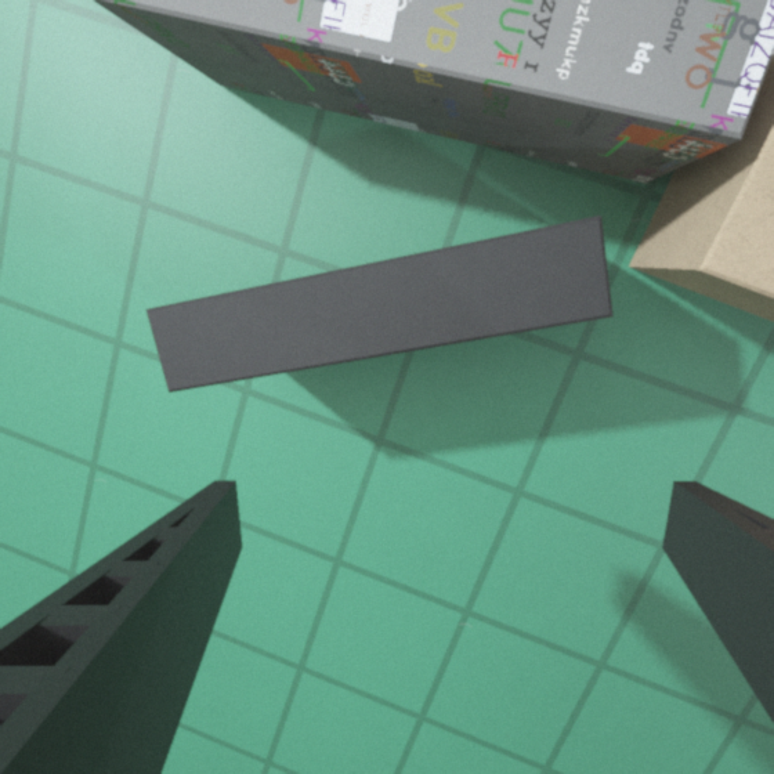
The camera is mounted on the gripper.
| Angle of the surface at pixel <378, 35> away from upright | 90 degrees |
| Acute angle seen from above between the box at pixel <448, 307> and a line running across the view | 11 degrees |
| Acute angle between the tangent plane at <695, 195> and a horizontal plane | 90 degrees |
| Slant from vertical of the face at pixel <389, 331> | 90 degrees |
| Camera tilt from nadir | 16 degrees |
